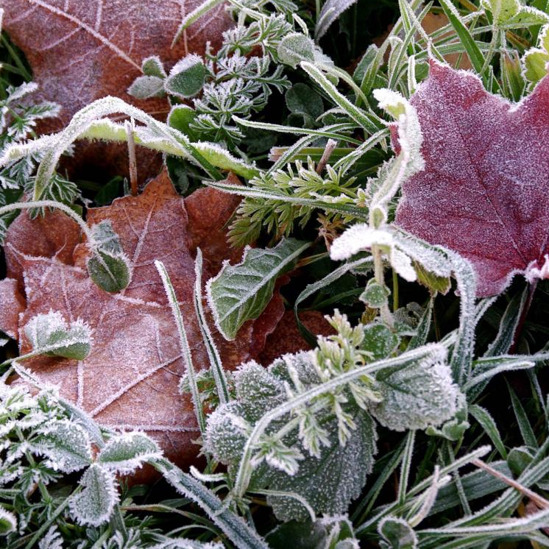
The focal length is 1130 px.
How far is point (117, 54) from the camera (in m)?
0.400
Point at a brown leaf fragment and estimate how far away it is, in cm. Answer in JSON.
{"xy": [132, 313], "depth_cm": 35.9}
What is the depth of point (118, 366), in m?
0.349
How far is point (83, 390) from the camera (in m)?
0.346
